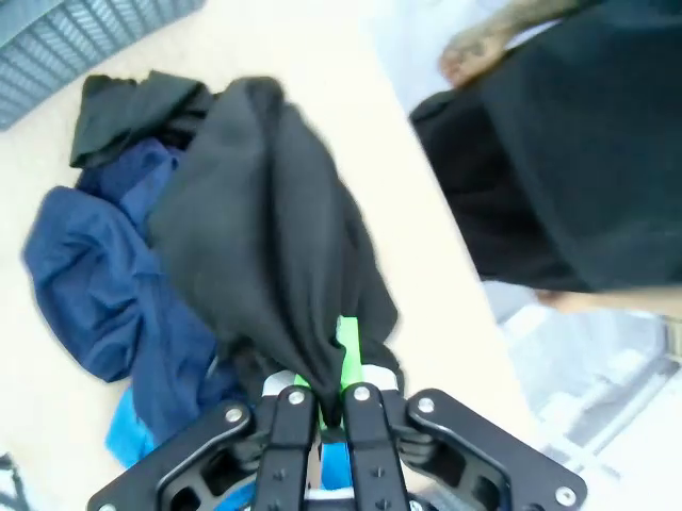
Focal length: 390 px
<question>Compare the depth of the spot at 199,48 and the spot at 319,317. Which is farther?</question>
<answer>The spot at 199,48.</answer>
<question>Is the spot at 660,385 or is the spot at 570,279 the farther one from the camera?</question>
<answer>The spot at 660,385.</answer>
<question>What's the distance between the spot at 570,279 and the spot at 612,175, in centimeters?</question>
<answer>Around 19.8 centimetres.</answer>
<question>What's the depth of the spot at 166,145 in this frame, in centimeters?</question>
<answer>Around 27.6 centimetres.</answer>
